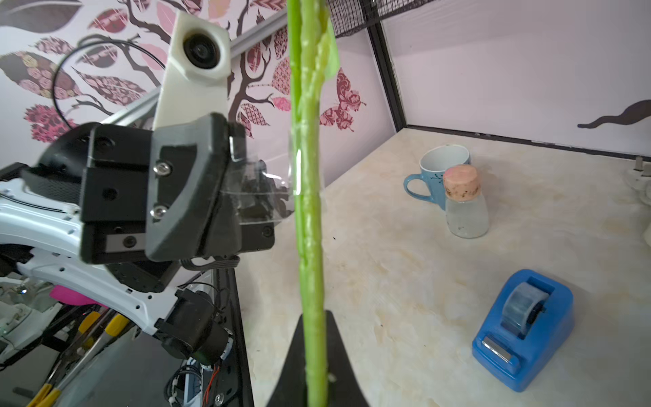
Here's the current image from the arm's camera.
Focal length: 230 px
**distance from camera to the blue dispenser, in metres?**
0.254 metres

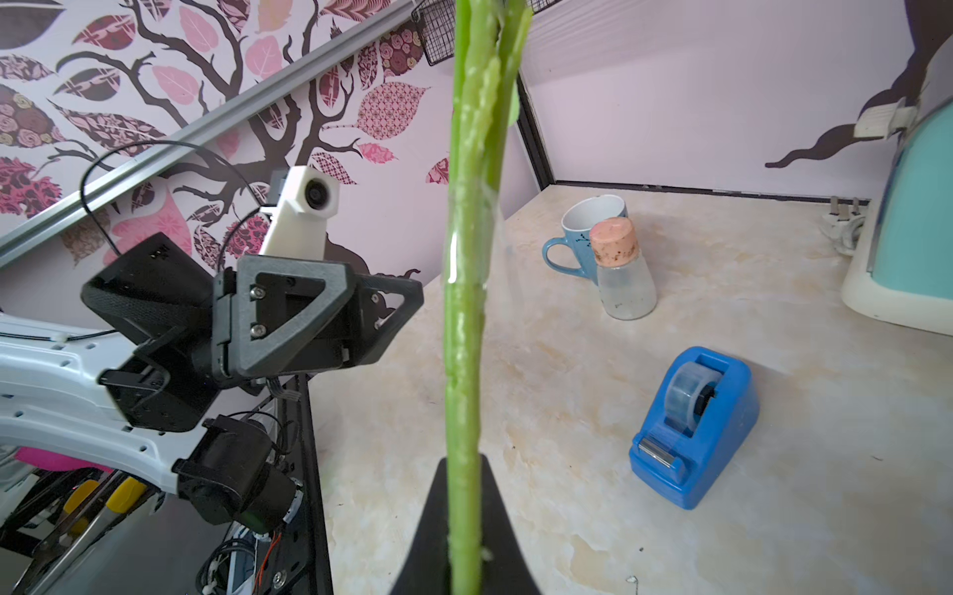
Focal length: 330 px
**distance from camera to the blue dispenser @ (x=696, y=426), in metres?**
0.272 metres

